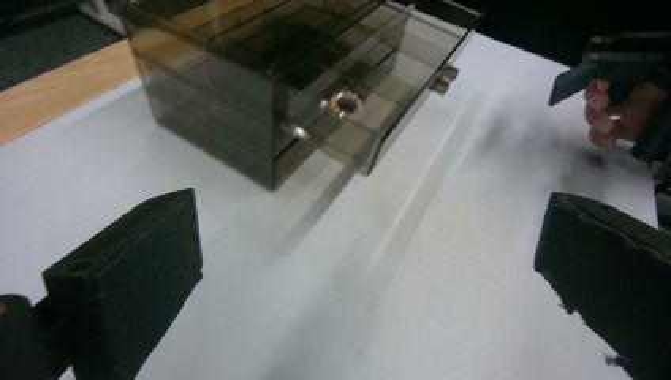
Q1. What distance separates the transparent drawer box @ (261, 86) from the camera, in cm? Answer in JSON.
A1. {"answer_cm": 20.5}

